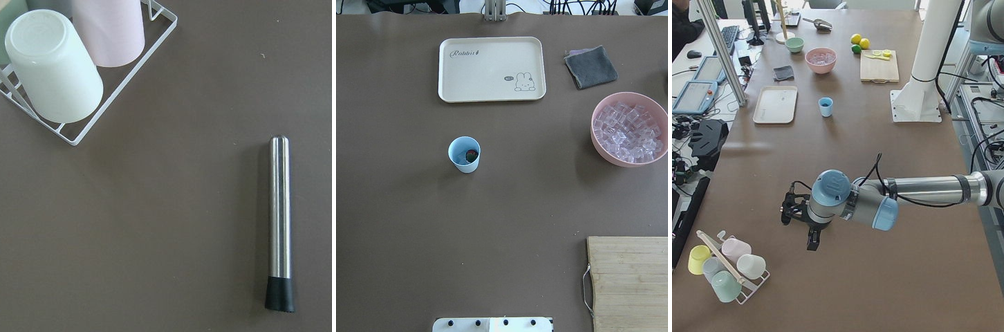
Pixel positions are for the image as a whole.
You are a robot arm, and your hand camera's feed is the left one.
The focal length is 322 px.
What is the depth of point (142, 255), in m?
0.375
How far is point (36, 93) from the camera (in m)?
0.279
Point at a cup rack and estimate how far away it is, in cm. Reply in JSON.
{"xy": [76, 142], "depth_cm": 39.7}
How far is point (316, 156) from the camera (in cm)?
41.9
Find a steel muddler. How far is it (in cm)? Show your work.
Pixel: (279, 221)
Edges: (279, 136), (279, 311)
Size in pixels = 311 - 136 = 175 px
True size ≈ 20.7 cm
Distance from the camera = focal length × true size / size in pixels = 322 × 20.7 / 175 = 38.1 cm
